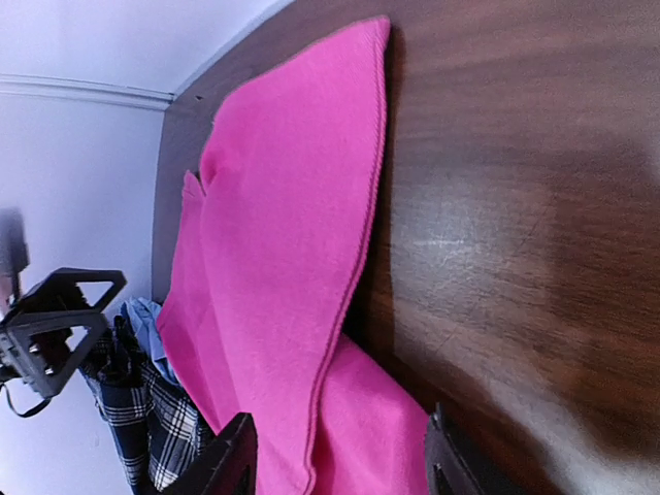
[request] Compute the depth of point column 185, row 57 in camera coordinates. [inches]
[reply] approx. 15.0 inches
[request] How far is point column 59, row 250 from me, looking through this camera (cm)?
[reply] approx. 46.8 centimetres
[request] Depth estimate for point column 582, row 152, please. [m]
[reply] approx. 0.086 metres
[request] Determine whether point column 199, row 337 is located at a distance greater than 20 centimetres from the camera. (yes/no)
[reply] yes
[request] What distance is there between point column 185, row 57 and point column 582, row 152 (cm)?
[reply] approx. 45.5 centimetres
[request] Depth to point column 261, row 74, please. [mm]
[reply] approx. 240 millimetres
